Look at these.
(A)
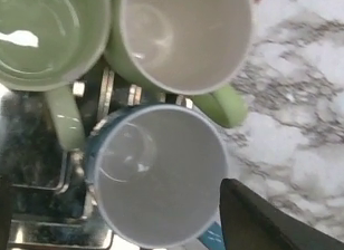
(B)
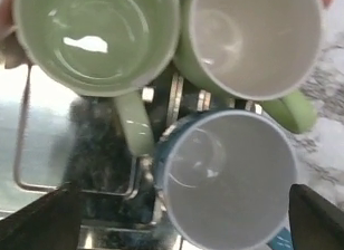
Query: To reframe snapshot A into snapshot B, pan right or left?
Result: left
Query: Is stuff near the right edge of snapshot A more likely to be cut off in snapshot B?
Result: yes
